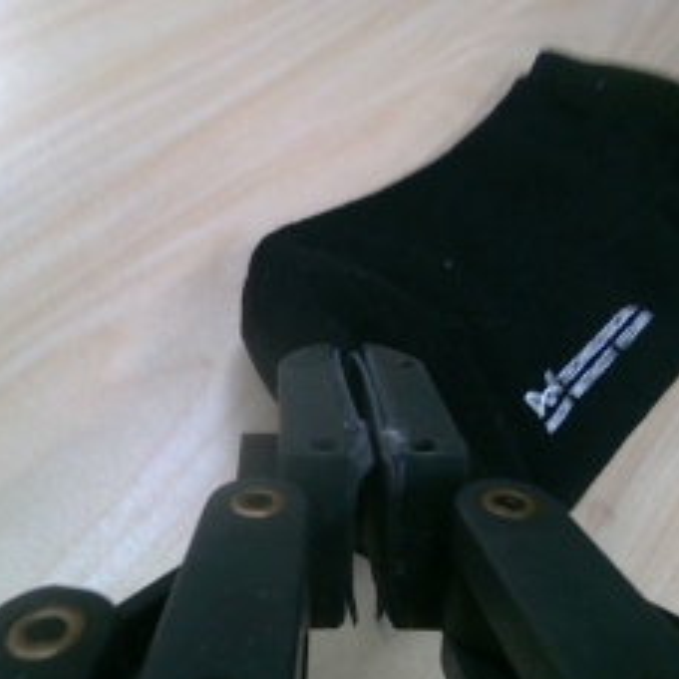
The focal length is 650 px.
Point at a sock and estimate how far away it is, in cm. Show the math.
Pixel: (530, 285)
Edge pixels: (451, 150), (635, 426)
Span in the image = sqrt((635 - 451)^2 + (426 - 150)^2) = 332 px
Real span: about 9.1 cm
Depth = focal length * real span / span in the image = 650 * 9.1 / 332 = 17.8 cm
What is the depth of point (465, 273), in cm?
16.5
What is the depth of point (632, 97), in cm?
20.3
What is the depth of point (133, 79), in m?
0.18
